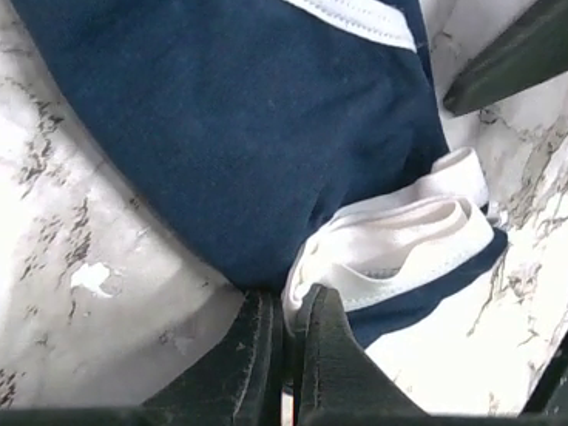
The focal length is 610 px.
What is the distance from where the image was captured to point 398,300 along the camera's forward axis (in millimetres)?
153

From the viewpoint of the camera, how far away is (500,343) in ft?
0.77

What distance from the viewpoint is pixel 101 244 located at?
0.13m

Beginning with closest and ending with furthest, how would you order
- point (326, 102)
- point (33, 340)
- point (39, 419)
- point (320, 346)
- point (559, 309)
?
point (39, 419) < point (320, 346) < point (33, 340) < point (326, 102) < point (559, 309)

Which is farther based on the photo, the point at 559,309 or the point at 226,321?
the point at 559,309

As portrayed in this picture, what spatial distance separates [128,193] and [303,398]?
6.7 cm

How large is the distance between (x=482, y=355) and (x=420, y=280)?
0.10 metres

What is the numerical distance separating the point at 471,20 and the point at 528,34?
0.211ft

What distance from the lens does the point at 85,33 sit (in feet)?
0.37

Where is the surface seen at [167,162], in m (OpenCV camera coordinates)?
(-0.024, -0.010, 0.125)

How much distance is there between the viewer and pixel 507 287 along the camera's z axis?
233 mm

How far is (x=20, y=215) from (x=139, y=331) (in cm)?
3.6

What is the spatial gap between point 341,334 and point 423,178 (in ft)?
0.18

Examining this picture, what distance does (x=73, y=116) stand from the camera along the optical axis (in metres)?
0.12

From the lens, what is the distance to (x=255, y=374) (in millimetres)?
90

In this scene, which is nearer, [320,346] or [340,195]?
[320,346]

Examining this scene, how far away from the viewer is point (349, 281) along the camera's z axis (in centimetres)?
14.3

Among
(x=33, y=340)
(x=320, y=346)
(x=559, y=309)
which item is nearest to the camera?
(x=320, y=346)

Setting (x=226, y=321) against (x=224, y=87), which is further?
(x=226, y=321)

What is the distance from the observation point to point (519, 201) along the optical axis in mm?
233

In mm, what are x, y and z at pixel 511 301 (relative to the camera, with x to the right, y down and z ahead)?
(91, 36, 236)

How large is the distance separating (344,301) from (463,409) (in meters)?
0.11

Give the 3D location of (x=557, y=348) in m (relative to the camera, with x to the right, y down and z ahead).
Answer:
(0.125, 0.062, 0.267)
